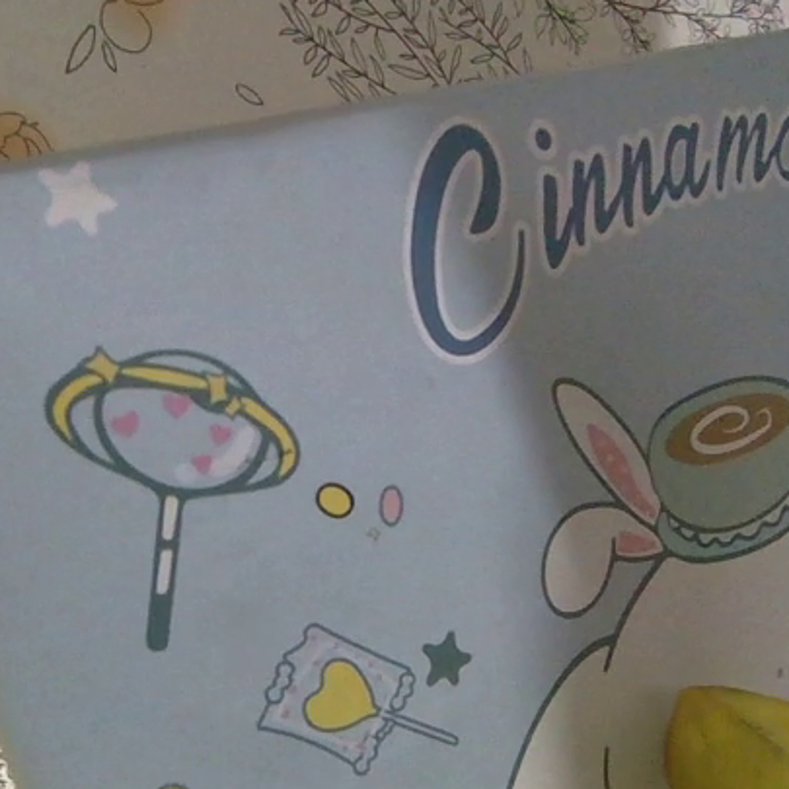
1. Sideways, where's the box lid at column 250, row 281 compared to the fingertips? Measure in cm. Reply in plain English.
For the box lid at column 250, row 281: 0.6 centimeters to the left.
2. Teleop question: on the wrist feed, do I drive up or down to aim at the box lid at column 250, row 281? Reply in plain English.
The gripper should go up.
